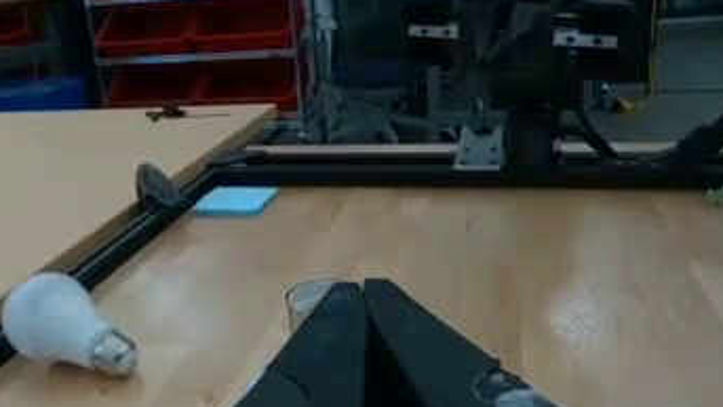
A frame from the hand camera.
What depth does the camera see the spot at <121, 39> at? ~344.6 centimetres
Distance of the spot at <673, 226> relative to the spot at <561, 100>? ~16.4 centimetres
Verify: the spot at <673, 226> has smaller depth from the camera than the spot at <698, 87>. yes
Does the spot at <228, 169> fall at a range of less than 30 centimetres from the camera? no
